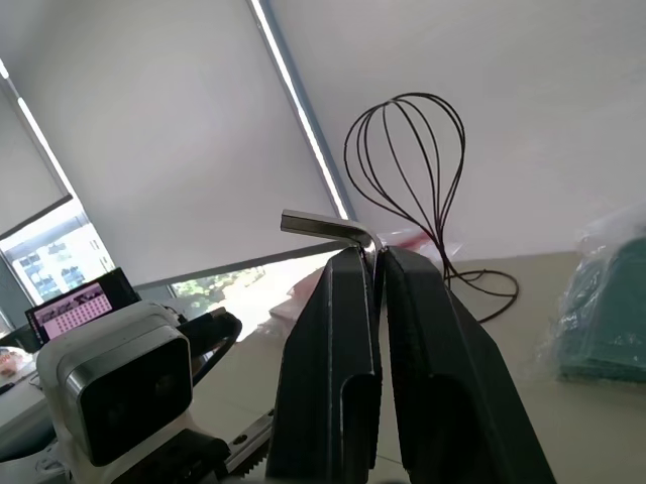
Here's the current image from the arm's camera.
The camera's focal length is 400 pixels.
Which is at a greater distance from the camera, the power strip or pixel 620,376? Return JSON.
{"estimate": null}

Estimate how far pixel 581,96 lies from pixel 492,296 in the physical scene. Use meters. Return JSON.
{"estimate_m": 0.309}

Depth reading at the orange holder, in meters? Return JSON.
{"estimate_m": null}

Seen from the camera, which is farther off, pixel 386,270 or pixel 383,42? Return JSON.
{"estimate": "pixel 383,42"}

